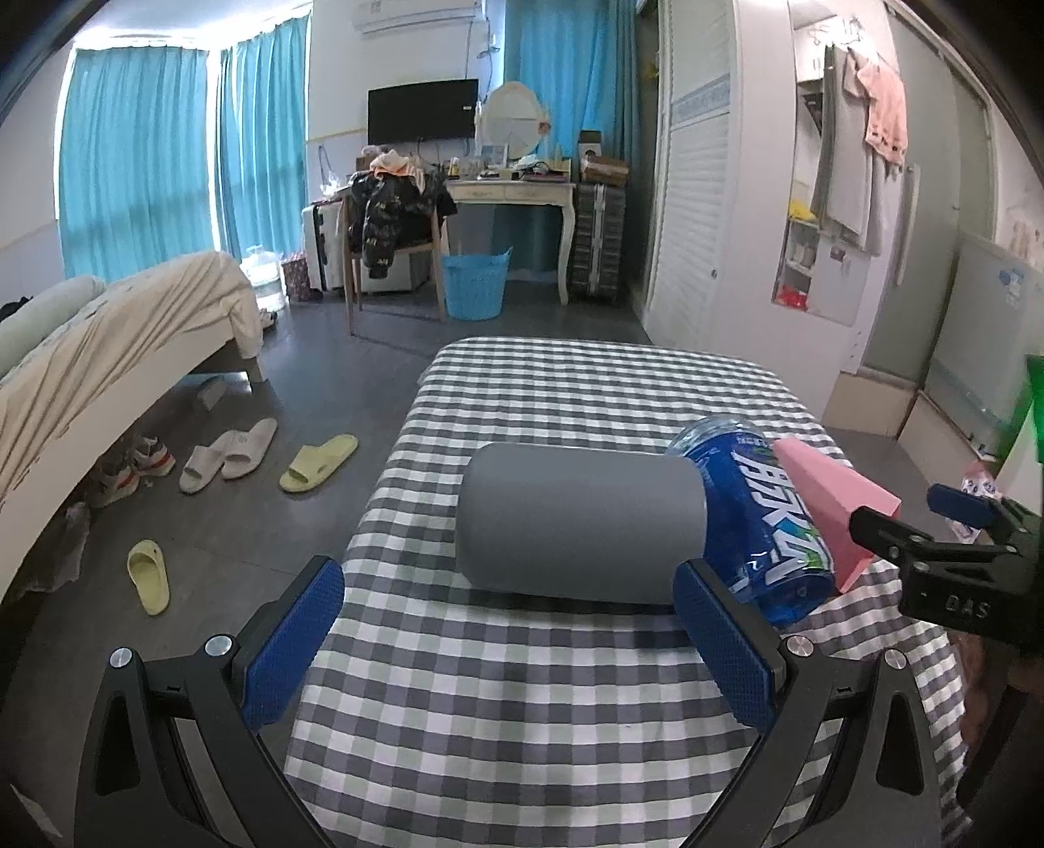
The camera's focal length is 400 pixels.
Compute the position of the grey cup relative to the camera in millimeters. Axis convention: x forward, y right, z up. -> (153, 29, -29)
